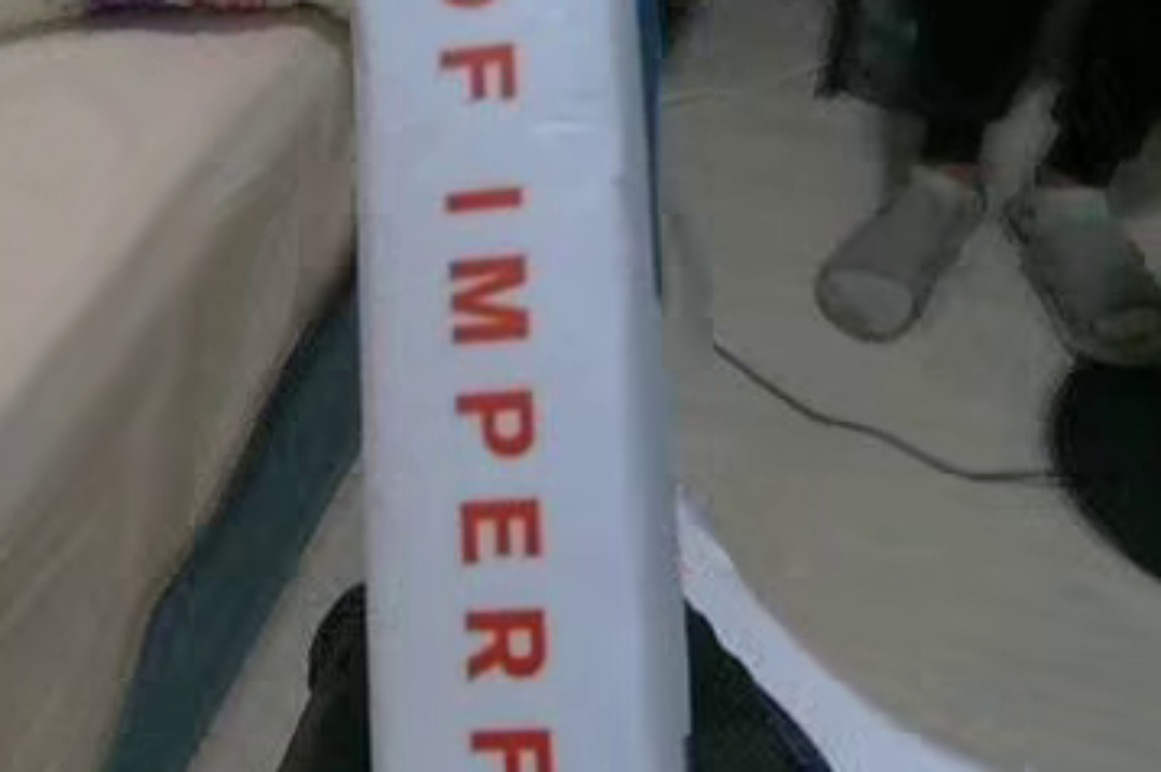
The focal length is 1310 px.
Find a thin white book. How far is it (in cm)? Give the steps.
Pixel: (520, 488)
Endpoints: (368, 426), (666, 418)
Size in the image = √((666 - 368)² + (426 - 418)²) = 298 px
Physical size ≈ 1.5 cm
Depth = focal length · physical size / size in the image = 1310 · 1.5 / 298 = 6.6 cm
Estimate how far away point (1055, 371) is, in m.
1.259
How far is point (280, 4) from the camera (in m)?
0.841
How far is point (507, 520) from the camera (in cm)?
6.2
